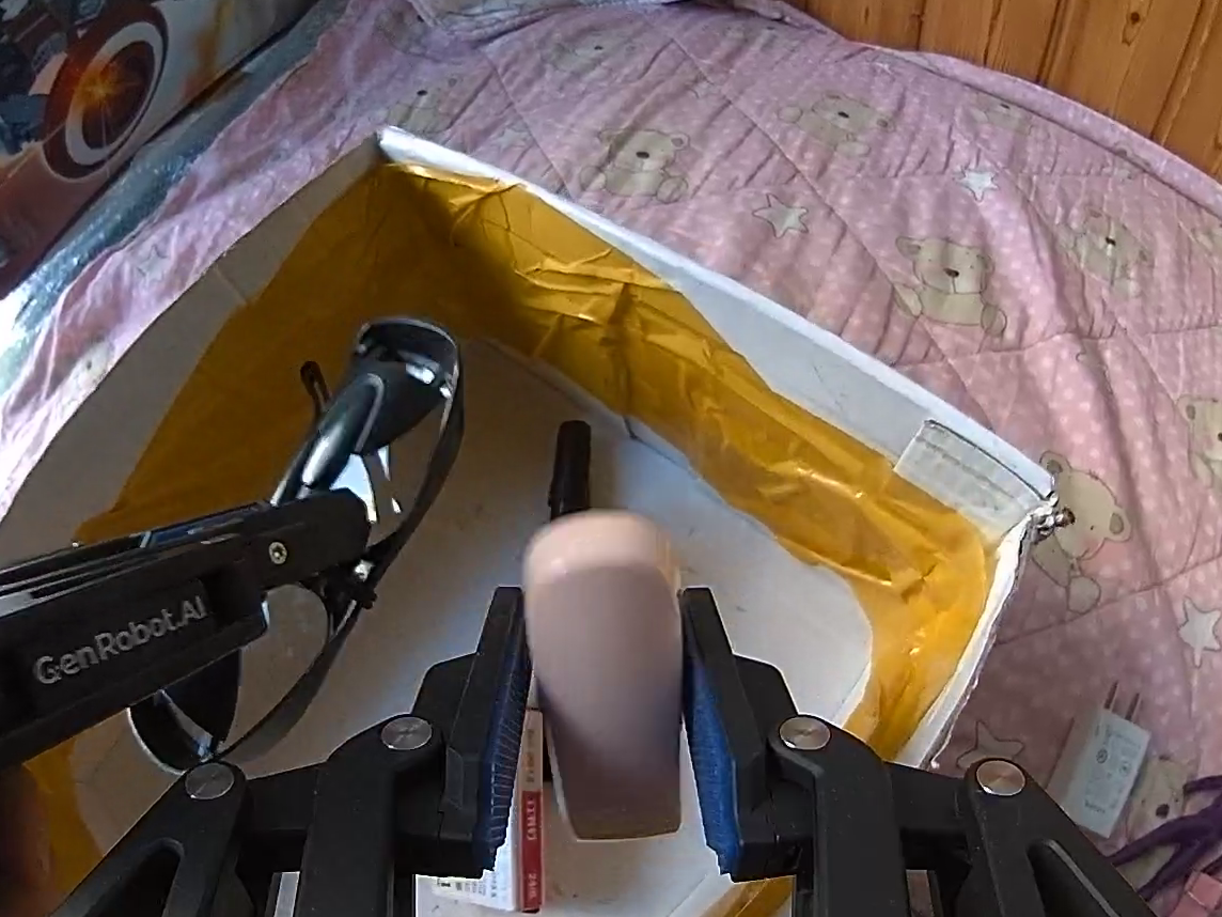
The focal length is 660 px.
How wide does the pale pink stapler located at <602, 670> measure?
2.2 cm
Pick the nearer of the charger located at <1106, 765> and the pink bear-print bed located at <1030, 242>.
the charger
Find the distance between the pale pink stapler located at <602, 670> and the camera.
9.2 cm
